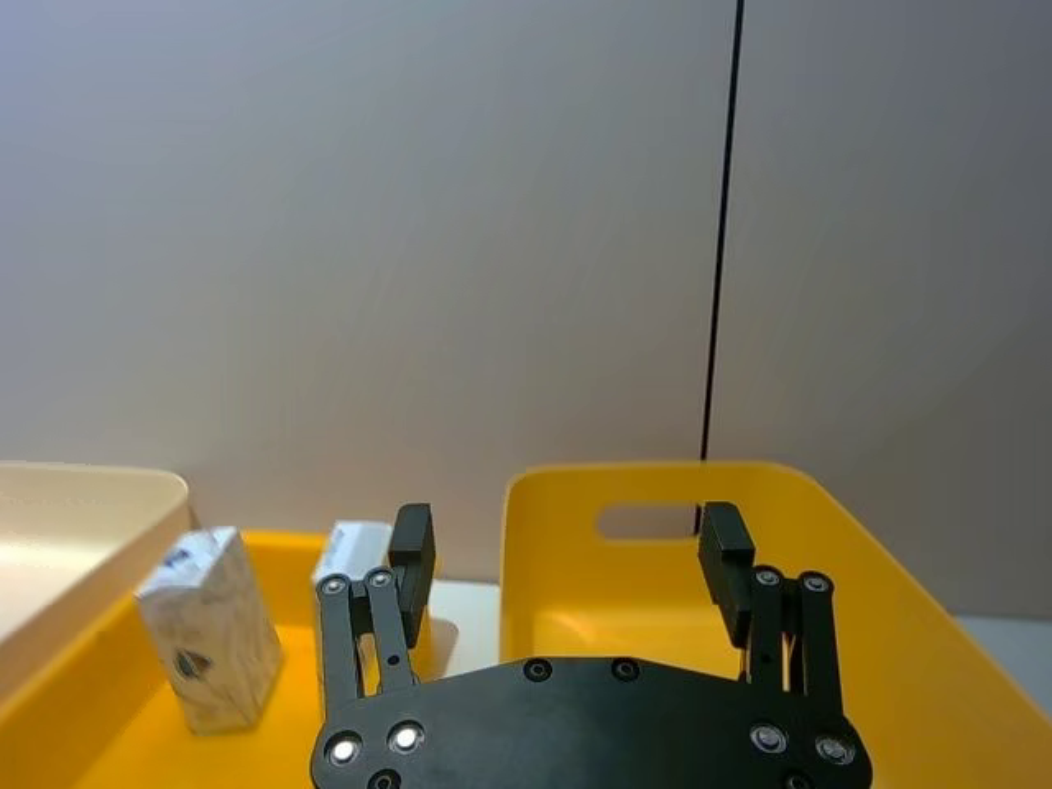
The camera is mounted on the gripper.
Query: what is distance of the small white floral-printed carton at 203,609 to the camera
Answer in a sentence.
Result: The estimated depth of the small white floral-printed carton at 203,609 from the camera is 33.9 cm.
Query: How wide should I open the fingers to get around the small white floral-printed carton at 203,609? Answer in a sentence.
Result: To fit around the small white floral-printed carton at 203,609, the fingers should spread 6.5 cm.
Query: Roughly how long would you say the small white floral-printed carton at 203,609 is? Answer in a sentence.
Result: The span of the small white floral-printed carton at 203,609 along its longest direction is 11.3 cm.
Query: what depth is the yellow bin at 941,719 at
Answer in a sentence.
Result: From the lens, the yellow bin at 941,719 is about 28.8 cm away.
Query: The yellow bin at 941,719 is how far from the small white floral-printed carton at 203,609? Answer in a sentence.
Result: The small white floral-printed carton at 203,609 and the yellow bin at 941,719 sit about 36.3 cm from each other.
